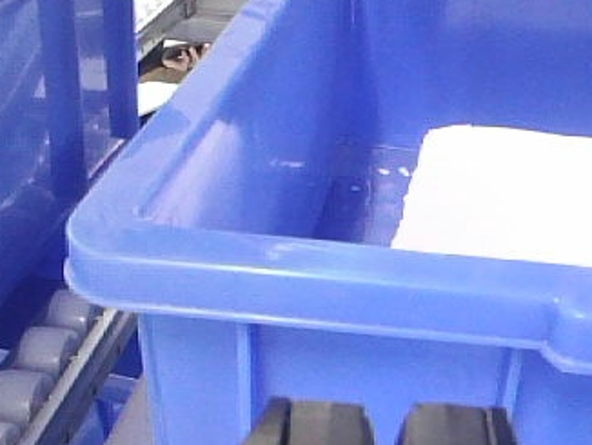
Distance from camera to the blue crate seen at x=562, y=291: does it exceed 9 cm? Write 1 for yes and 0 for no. 1
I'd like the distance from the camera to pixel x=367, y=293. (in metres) 0.188 m
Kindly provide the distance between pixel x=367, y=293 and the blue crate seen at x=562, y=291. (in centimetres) 4.1 cm
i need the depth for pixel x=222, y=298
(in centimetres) 19.3 cm
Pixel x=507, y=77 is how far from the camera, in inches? 25.0 in
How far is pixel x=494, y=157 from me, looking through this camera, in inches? 18.7 in
